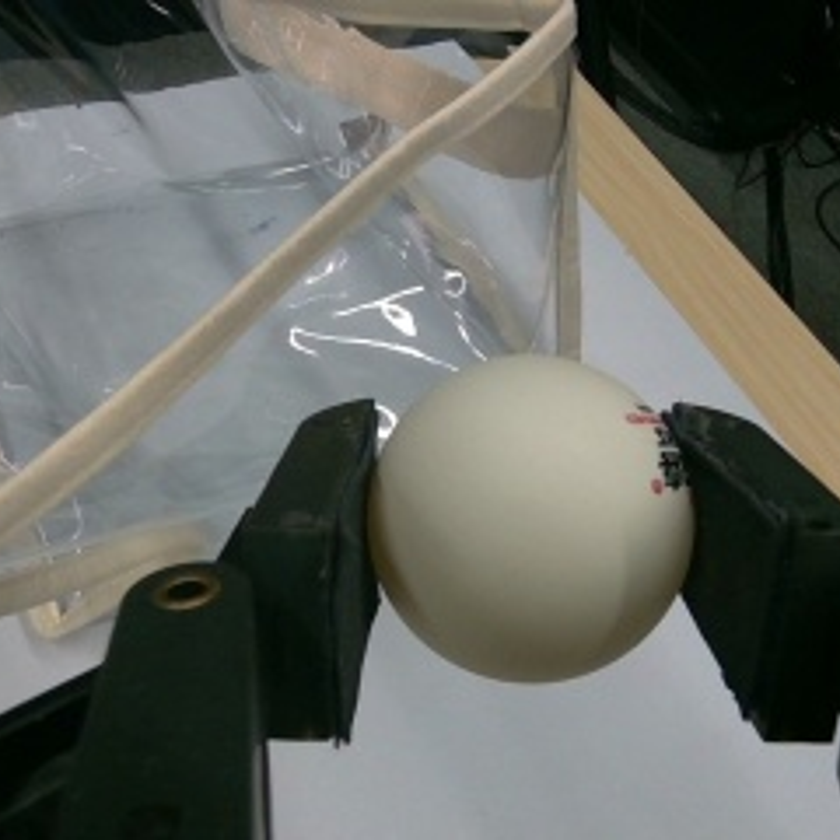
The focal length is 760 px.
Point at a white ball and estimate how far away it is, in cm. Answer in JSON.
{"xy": [530, 516], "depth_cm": 8.1}
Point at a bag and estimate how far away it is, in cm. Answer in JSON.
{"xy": [92, 253], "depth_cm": 36.6}
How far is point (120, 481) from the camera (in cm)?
31.3
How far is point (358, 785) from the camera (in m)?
0.276
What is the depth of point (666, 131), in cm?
158.6
